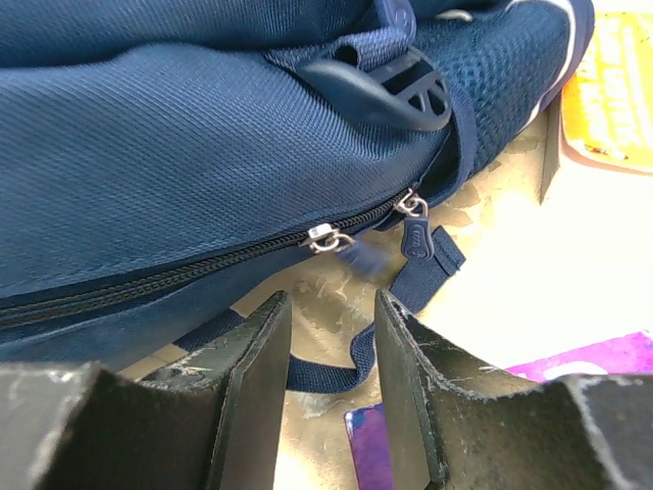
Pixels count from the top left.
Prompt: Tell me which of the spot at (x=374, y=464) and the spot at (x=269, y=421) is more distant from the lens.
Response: The spot at (x=374, y=464)

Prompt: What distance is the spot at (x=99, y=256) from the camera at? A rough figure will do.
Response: 82 mm

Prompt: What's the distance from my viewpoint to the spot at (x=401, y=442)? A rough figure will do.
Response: 88 mm

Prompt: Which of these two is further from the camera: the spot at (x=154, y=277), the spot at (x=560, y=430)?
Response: The spot at (x=154, y=277)

